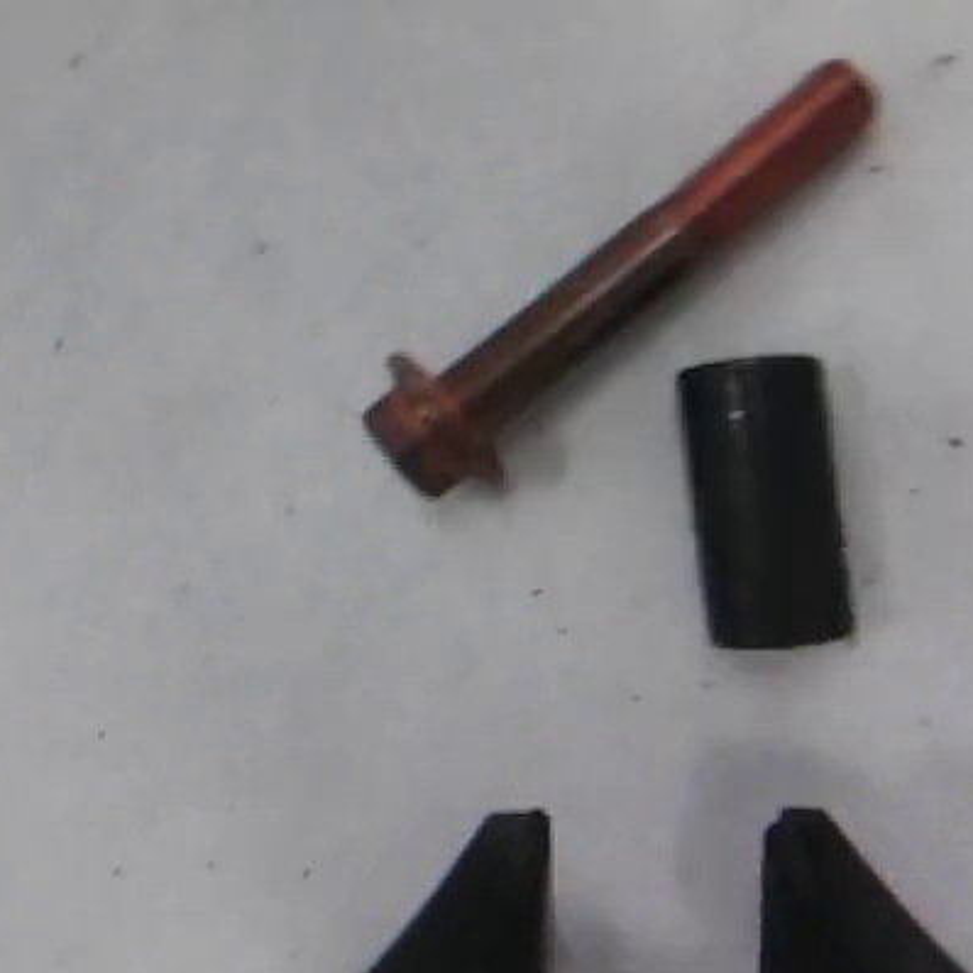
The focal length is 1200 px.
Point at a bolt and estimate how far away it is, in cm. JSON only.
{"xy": [436, 426], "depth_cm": 13.5}
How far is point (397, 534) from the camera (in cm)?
15.1
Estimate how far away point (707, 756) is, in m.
0.15
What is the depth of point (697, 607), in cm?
14.7
